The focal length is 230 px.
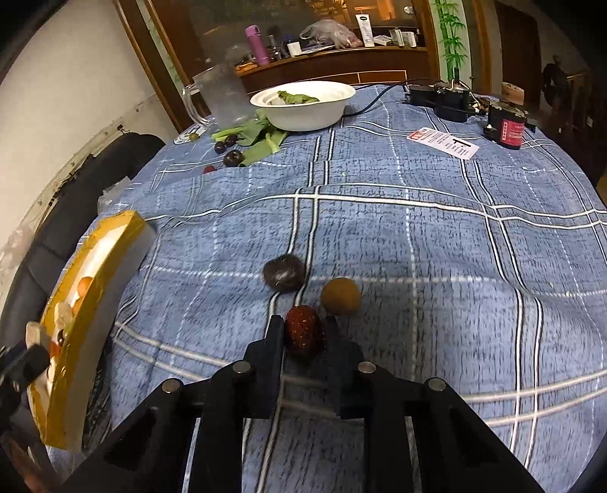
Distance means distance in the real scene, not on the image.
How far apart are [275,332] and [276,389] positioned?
0.109 feet

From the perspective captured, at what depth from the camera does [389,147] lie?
226 mm

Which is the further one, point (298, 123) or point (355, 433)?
point (298, 123)

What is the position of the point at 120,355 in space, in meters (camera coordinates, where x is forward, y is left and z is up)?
(0.148, 0.160, -0.083)

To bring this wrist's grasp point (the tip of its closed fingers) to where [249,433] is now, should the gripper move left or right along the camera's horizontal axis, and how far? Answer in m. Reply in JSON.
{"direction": "left", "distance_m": 0.029}

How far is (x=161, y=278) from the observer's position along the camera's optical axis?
190 mm

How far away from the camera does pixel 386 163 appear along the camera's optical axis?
0.204m

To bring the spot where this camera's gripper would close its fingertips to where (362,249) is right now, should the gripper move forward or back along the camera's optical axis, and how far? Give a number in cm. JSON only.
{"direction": "forward", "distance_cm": 2.5}

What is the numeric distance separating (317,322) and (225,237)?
11.9 cm

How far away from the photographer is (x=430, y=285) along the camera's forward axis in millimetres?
125

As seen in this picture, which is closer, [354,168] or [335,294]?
[335,294]

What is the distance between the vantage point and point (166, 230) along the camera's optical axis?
0.714 feet

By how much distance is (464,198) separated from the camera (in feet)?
0.501

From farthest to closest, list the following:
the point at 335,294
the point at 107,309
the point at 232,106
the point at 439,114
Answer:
the point at 232,106 → the point at 439,114 → the point at 107,309 → the point at 335,294

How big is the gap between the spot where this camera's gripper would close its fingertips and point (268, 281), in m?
0.037

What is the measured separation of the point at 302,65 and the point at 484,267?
103.0cm

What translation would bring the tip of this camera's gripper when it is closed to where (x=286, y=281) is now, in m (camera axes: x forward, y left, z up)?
(0.014, 0.009, 0.024)

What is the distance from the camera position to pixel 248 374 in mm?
73

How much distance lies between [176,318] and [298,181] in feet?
0.550

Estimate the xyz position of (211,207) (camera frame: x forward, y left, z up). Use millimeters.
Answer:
(235, 96, 59)

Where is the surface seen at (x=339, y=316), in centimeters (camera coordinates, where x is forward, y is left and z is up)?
(13.2, -2.3, -3.2)

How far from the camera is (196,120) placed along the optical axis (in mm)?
378

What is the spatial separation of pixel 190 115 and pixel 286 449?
0.520 m

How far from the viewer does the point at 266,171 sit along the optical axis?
0.240m

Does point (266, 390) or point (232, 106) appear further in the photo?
point (232, 106)

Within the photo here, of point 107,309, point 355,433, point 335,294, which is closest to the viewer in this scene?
point 355,433

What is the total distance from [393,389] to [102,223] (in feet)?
1.271
